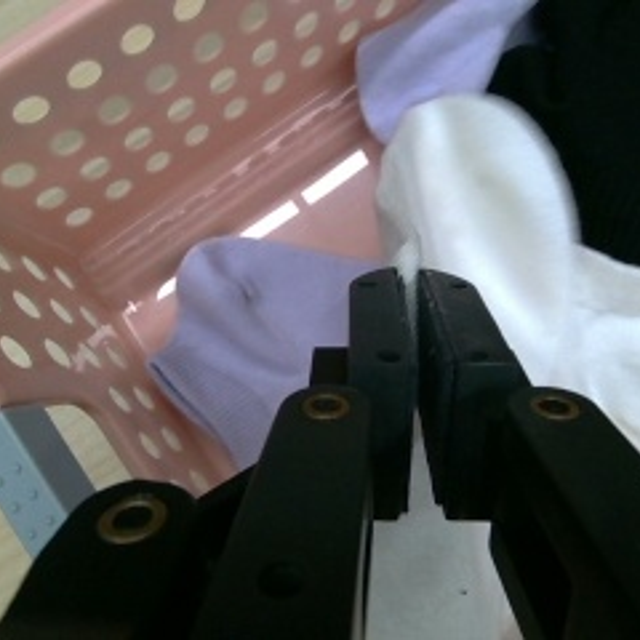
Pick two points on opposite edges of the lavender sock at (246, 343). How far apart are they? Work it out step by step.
Actual span ≈ 6.6 cm
Edge pixels: (211, 434), (285, 246)
Span in pixels = sqrt((285 - 211)^2 + (434 - 246)^2) = 202 px
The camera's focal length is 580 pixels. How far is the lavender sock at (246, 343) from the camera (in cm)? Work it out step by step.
Distance = focal length * actual span / span in pixels = 580 * 6.6 / 202 = 19.0 cm
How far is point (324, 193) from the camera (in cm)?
20.1
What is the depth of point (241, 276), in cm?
19.0
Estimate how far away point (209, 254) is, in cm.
18.2
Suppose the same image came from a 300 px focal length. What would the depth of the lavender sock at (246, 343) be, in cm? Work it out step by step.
Distance = focal length * actual span / span in pixels = 300 * 6.6 / 202 = 9.8 cm
